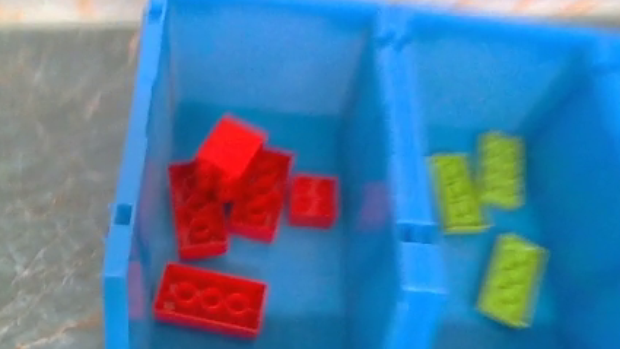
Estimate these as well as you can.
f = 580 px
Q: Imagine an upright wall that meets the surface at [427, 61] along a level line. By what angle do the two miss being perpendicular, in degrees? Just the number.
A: 87
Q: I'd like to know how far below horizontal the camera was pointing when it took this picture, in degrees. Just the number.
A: 57
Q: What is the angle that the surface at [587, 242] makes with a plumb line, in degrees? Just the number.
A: 1
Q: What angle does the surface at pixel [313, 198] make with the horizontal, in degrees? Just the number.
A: 5
